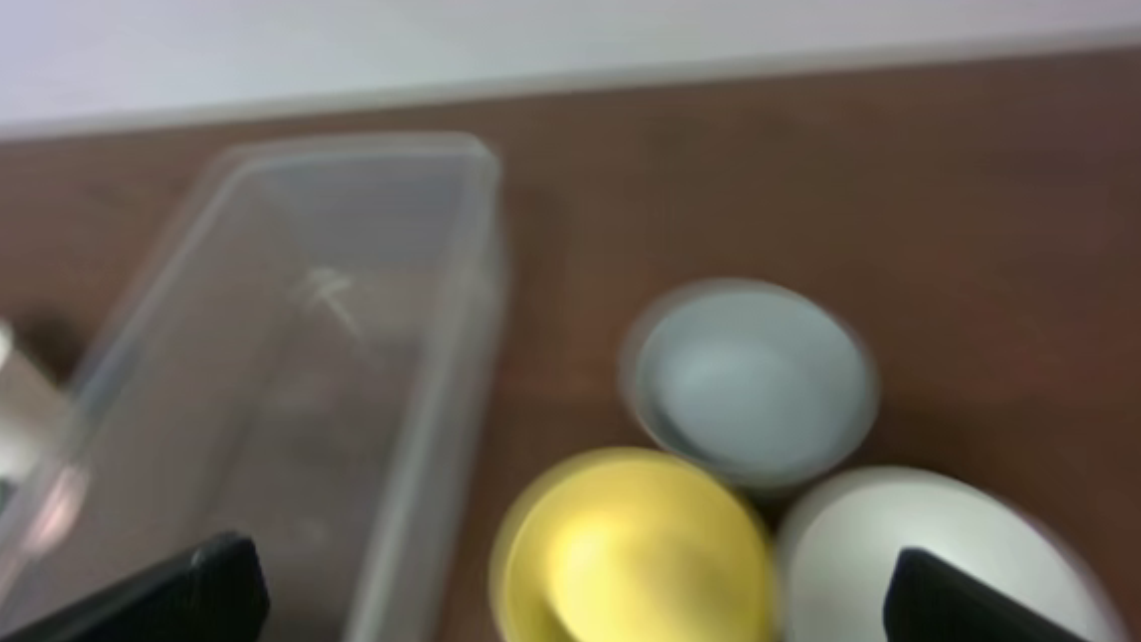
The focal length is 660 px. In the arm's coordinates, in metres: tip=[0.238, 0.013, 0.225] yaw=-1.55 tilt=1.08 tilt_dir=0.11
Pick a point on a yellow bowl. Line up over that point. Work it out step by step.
Yellow bowl: pixel (630, 580)
Where the gripper would land: below the image
Offset right in the image ≈ -0.005 m
Offset up in the image ≈ 0.077 m
Image right, in the arm's axes = (cos(yaw), sin(yaw)) = (cos(-1.55), sin(-1.55)) = (0.021, -1.000)
Image up, in the arm's axes = (-sin(yaw), cos(yaw)) = (1.000, 0.021)
Move = offset right * image right + offset up * image up = -0.005 * (0.021, -1.000) + 0.077 * (1.000, 0.021) = (0.077, 0.007) m
New position = tip + move = (0.238, 0.013) + (0.077, 0.007) = (0.315, 0.020) m
Length of the move = sqrt(0.077^2 + 0.007^2) = 0.077 m
Lined up to begin with (within 0.02 m)? 0.077 >= 0.02, so no
